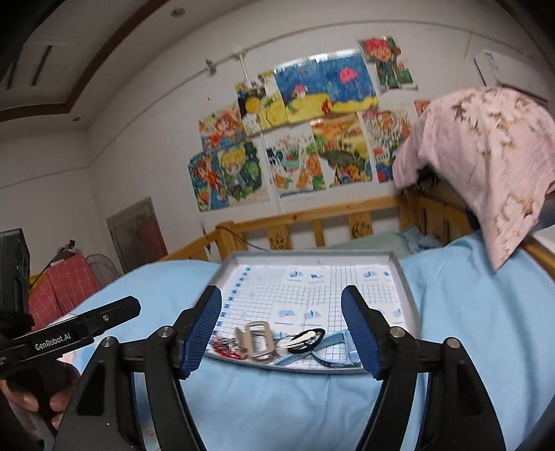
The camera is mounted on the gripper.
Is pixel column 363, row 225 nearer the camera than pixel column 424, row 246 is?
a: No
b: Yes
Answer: a
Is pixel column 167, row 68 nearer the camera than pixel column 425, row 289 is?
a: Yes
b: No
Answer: b
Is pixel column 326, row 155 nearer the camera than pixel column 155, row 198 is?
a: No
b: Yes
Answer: b
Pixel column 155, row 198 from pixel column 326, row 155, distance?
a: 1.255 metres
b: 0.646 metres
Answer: a
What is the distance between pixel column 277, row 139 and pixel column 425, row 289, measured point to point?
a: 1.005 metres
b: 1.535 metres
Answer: a
